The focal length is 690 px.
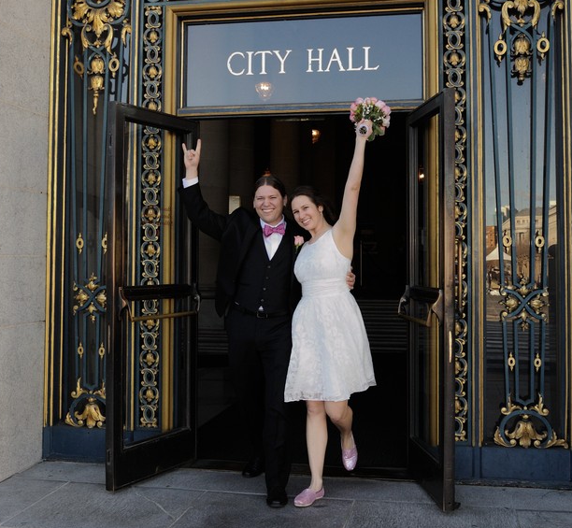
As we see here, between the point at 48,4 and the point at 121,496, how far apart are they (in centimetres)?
401

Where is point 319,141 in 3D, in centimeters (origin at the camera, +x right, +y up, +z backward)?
(98, 362, -2039)

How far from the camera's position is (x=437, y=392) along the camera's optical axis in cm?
512

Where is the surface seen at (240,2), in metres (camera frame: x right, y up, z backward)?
(-0.37, 2.10, -5.55)

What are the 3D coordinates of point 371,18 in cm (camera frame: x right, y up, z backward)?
(68, 196, -553)

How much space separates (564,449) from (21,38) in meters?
5.21

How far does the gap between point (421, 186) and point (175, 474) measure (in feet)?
9.78

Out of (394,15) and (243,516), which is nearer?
(243,516)

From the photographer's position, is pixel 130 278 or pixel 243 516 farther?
pixel 130 278

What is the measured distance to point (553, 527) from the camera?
14.2ft

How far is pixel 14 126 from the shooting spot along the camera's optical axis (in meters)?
5.31

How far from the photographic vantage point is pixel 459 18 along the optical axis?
5301mm

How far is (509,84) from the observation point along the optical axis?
5245mm

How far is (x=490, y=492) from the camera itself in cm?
494

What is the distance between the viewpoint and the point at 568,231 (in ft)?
16.8

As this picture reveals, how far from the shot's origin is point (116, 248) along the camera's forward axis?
15.7ft

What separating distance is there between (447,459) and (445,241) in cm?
143

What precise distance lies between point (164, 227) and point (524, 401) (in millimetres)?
3106

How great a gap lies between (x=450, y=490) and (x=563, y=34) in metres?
3.40

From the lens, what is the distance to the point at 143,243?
18.3 ft
